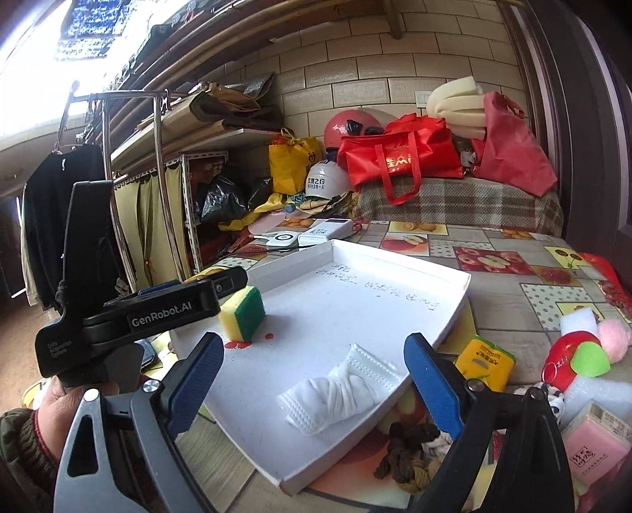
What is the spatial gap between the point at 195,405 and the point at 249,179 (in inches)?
51.30

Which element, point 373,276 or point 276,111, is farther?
point 276,111

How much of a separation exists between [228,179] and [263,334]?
38.27 inches

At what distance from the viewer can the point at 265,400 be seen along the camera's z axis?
0.180m

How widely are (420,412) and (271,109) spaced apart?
1272mm

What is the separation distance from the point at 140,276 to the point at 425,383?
1.770 m

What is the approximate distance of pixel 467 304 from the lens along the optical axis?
0.272 meters

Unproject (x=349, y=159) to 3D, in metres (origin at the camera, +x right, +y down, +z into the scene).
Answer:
(0.123, -0.359, 0.751)

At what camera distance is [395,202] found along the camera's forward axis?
2.374 ft

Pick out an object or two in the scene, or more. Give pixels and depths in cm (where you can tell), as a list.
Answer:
- pink box (599, 446)
- white folded cloth (344, 389): 15.2 cm
- fruit-patterned tablecloth (510, 284): 29.0 cm
- yellow packet (486, 365): 14.9 cm
- red-and-green plush toy (577, 355)
- dark knotted cord (411, 454)

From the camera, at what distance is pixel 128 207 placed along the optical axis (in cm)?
121.8

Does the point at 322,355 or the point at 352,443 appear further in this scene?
the point at 322,355

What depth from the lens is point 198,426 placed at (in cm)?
15.3

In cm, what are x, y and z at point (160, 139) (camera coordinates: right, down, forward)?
(-57.3, -48.1, 69.3)

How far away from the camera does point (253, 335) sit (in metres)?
0.261

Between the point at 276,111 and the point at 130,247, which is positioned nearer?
the point at 276,111

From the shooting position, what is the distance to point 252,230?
40.21 inches

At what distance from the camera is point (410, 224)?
0.605 m
